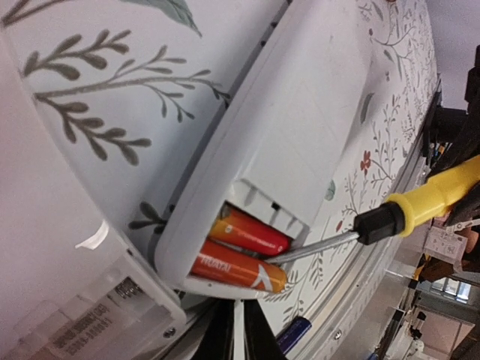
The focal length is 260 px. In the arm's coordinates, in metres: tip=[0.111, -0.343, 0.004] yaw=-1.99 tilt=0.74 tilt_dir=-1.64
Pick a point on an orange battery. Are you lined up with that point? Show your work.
Orange battery: pixel (219, 262)
Going straight down, the gripper lands at: (233, 302)
Error right in the image ≈ -0.017 m
Error up in the image ≈ 0.033 m
Image right, in the arm's axes = (cos(yaw), sin(yaw)) = (cos(-1.99), sin(-1.99)) = (-0.407, -0.913)
Image up, in the arm's axes = (-sin(yaw), cos(yaw)) = (0.913, -0.407)
Move = error right × image right + error up × image up = -0.017 × (-0.407, -0.913) + 0.033 × (0.913, -0.407) = (0.037, 0.002) m
Target = tip + move = (0.111, -0.343) + (0.037, 0.002) = (0.148, -0.341) m
Distance to move = √(0.037² + 0.002²) = 0.037 m
Lined up (within 0.02 m)? 0.037 ≥ 0.02, so no
